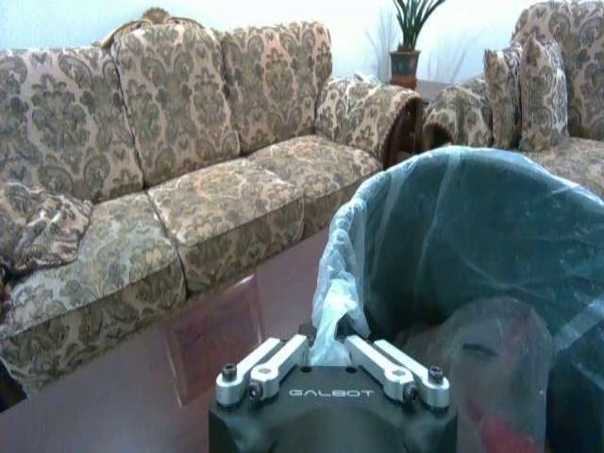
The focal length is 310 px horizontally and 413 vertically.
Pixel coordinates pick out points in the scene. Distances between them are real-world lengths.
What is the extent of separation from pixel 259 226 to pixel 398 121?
948 mm

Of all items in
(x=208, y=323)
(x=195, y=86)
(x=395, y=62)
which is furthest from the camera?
(x=395, y=62)

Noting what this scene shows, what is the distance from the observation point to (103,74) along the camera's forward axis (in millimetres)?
1443

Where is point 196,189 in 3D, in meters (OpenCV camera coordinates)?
(-0.517, -0.140, 1.473)

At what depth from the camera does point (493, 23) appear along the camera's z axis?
9.557 feet

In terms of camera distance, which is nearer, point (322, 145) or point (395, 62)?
point (322, 145)

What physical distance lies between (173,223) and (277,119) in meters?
0.898

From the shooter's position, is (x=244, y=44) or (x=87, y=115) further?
(x=244, y=44)

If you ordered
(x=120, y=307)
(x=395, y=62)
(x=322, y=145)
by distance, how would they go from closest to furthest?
(x=120, y=307) < (x=322, y=145) < (x=395, y=62)

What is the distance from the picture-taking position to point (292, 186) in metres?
1.451

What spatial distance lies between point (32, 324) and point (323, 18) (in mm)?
2260

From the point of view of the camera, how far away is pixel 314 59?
6.622 ft

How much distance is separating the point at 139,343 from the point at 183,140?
1.102 m

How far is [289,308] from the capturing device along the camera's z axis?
79.5 centimetres

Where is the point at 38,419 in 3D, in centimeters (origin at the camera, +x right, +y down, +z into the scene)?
(-52.9, 28.6, 60.9)

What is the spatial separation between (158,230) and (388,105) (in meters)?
1.259

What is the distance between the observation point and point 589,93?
1665 millimetres

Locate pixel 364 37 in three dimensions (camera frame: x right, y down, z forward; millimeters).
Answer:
(525, -1247, 2670)

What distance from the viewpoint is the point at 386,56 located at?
288.4 centimetres

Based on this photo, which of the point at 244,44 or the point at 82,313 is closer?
the point at 82,313

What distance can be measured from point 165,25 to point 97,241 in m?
0.929

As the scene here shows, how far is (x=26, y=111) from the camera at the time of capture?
4.232 feet

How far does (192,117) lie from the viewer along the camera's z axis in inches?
65.32
